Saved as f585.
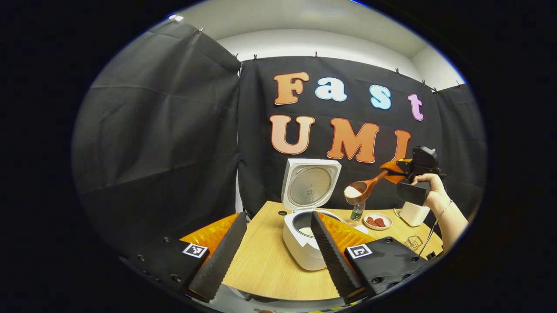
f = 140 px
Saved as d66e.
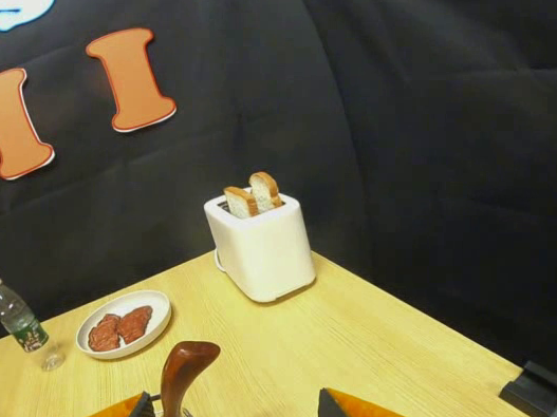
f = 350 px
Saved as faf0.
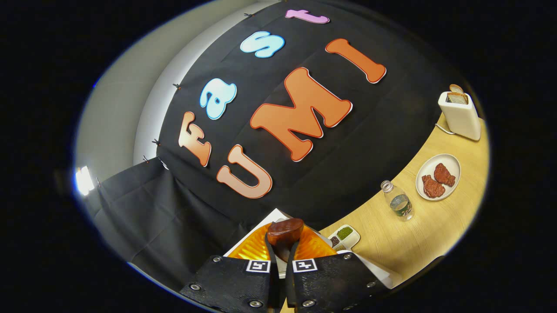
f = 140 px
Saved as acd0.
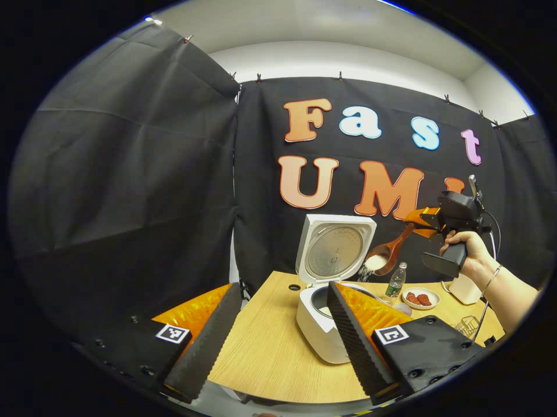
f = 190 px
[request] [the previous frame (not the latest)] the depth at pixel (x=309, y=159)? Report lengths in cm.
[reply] 59.2cm.
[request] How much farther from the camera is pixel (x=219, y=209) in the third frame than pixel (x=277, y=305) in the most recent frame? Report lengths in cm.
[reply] 21.8cm.
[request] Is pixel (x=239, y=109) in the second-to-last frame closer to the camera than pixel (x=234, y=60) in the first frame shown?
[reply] Yes.
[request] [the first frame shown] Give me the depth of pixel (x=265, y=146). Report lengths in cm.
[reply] 104.8cm.
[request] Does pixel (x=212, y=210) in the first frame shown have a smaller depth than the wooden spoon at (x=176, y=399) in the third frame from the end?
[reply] No.
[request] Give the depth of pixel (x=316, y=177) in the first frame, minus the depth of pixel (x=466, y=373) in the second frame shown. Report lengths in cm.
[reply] 23.1cm.
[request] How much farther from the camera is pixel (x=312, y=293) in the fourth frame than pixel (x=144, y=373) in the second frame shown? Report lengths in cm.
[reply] 8.5cm.
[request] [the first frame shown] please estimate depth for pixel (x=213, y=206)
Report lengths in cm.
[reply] 82.2cm.
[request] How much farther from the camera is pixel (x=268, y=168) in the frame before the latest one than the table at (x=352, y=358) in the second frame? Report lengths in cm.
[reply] 28.5cm.
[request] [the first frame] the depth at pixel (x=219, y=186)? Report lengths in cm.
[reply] 89.2cm.
